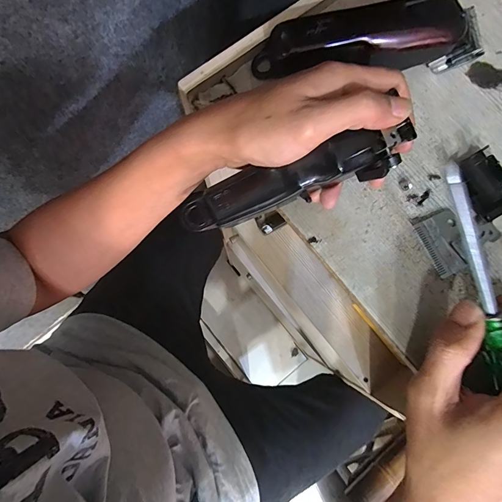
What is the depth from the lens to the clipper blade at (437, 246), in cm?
26.8
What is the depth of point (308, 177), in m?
0.24
